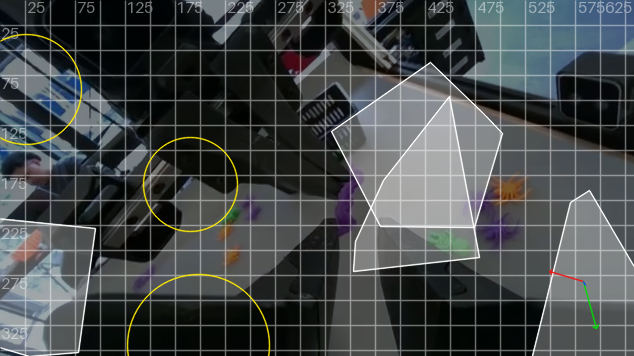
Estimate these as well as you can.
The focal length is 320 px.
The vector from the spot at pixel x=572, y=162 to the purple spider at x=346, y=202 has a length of twenty-one centimetres.
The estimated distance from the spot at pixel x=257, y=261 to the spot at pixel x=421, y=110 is twenty-seven centimetres.
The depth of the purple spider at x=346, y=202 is thirteen centimetres.
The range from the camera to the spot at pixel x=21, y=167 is one hundred ninety-six centimetres.
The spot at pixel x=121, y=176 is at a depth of sixteen centimetres.
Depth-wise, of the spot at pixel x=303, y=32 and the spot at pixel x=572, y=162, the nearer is the spot at pixel x=303, y=32.
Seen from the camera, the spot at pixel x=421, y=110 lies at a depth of thirty-nine centimetres.
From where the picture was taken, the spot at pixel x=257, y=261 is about thirty-nine centimetres away.
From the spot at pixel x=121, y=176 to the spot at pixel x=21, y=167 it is two hundred fifty-one centimetres.
